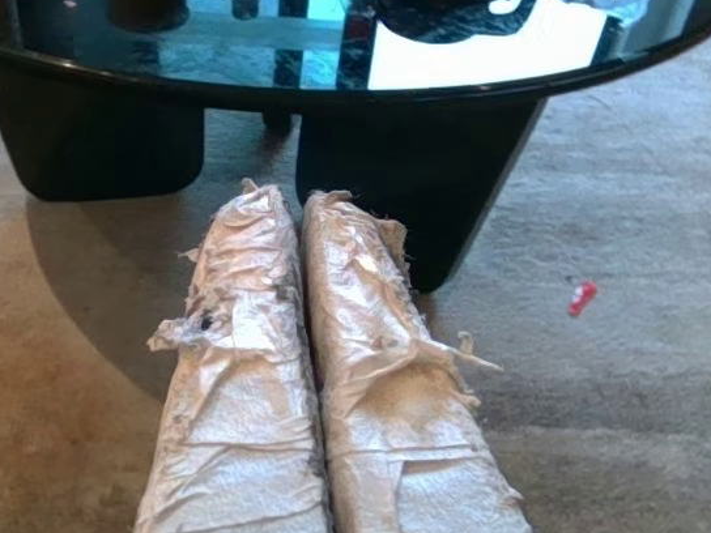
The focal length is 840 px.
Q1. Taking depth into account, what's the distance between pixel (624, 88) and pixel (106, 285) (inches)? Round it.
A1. Around 36 in.

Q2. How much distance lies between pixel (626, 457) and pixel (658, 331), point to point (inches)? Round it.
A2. Around 8 in.

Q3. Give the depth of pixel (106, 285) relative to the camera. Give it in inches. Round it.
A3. Around 38 in.

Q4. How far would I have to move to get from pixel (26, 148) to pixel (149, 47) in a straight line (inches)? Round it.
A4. Around 20 in.

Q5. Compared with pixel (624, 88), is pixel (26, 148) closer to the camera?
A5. Yes.

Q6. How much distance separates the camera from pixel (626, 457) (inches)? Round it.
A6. Around 35 in.

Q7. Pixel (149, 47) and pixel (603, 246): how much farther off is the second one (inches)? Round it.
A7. Around 23 in.

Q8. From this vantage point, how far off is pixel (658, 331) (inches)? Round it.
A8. Around 41 in.

